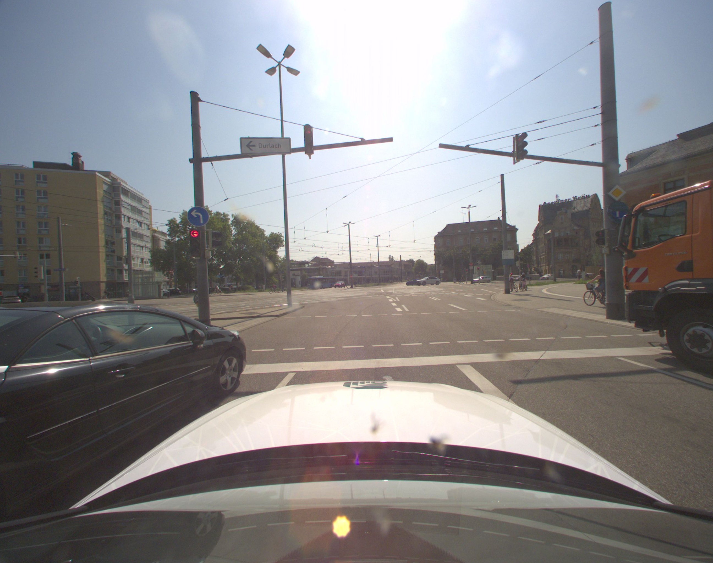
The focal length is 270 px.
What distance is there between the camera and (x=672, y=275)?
4626mm

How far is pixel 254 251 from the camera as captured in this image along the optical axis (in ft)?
227

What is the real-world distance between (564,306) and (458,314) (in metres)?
5.77

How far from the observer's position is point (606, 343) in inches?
240

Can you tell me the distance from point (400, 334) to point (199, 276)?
249ft

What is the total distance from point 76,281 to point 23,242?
9.89 metres

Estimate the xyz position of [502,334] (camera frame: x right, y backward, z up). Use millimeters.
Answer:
(3825, -7230, -1469)

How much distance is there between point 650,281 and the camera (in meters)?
4.99

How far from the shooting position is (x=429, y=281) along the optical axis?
168ft

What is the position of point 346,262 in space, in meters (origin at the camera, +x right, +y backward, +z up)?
(-3.30, -57.27, 3.68)

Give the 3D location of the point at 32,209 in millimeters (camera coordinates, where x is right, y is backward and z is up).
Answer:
(-56425, -45727, 11900)

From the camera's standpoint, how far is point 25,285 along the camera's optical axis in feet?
132

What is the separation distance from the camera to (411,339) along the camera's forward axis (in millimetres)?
6953

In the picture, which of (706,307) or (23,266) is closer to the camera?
(706,307)

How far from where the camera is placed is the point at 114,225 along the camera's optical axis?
52.7 m

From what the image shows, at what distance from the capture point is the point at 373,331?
807 centimetres

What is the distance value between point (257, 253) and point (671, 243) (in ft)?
233

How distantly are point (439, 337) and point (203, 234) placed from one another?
62.6m

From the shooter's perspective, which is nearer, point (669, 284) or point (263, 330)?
point (669, 284)

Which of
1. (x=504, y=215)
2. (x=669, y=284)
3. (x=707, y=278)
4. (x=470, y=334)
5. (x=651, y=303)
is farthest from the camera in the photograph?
(x=504, y=215)

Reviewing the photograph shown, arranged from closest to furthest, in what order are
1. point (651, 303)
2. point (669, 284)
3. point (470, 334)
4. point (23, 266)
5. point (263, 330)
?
point (669, 284), point (651, 303), point (470, 334), point (263, 330), point (23, 266)

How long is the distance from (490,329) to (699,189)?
16.5 ft

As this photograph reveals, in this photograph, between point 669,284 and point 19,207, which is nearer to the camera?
point 669,284
